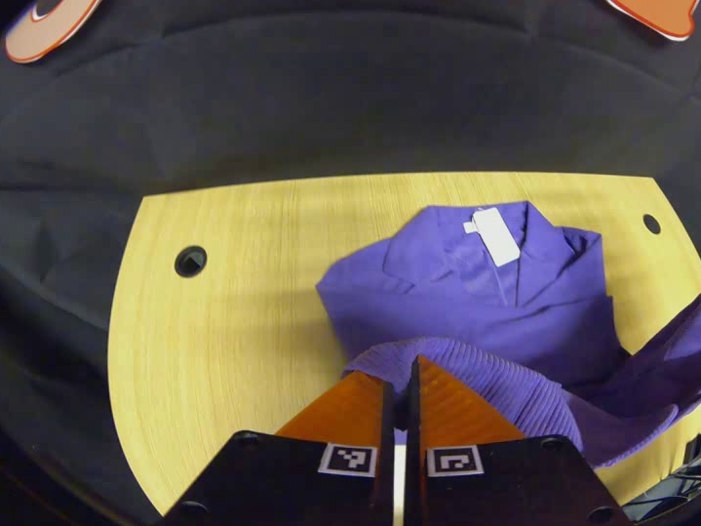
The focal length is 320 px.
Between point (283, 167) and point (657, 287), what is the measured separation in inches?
27.82

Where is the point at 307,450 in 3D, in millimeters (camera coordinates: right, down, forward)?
(-14, 59, 72)

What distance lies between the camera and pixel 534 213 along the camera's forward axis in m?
0.437

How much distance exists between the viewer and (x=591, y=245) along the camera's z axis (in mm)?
388

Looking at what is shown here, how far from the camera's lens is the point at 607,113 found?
0.282m

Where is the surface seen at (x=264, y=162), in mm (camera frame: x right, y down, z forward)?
(-128, -160, 416)

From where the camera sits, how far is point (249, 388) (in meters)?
0.347

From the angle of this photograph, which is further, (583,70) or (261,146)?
(261,146)

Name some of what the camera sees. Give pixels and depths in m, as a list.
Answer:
- bench [233,320]: 0.394 m

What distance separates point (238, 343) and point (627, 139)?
713 millimetres

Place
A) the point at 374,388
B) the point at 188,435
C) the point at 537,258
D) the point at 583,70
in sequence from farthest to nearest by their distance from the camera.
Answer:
the point at 537,258 > the point at 188,435 > the point at 583,70 > the point at 374,388

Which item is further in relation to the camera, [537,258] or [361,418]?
[537,258]

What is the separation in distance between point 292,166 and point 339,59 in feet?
0.709

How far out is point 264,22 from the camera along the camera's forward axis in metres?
0.186

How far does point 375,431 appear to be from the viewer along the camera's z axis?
3.43 inches

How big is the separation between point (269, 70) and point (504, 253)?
40.7 centimetres

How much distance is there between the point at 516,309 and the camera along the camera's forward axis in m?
0.368

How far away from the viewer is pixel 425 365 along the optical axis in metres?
0.133
